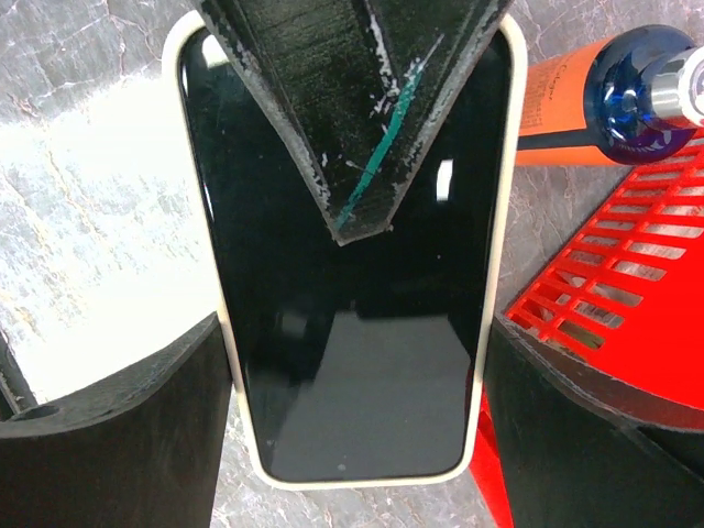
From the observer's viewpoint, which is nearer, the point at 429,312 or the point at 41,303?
the point at 429,312

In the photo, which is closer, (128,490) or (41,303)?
(128,490)

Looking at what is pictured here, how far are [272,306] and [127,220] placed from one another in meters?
0.198

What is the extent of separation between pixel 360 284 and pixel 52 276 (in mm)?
240

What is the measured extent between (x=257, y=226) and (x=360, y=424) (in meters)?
0.071

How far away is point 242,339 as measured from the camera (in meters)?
0.133

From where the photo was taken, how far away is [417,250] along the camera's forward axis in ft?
0.400

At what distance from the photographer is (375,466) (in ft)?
0.515

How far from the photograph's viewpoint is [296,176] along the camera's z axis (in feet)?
0.369

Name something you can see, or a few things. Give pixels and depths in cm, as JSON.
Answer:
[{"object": "cream phone case", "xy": [364, 480], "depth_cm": 16.0}, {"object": "blue bottle", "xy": [606, 99], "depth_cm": 18.7}]

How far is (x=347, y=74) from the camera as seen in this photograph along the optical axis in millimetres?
88

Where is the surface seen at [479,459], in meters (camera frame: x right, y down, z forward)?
(0.069, 0.106, 0.253)

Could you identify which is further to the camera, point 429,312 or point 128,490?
point 429,312

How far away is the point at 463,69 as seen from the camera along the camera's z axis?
3.45 inches

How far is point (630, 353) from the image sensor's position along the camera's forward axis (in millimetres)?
219

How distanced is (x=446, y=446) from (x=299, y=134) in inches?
4.35

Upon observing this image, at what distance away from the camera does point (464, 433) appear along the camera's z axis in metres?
0.151

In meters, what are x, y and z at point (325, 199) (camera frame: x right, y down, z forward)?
(-0.006, -0.015, 0.108)
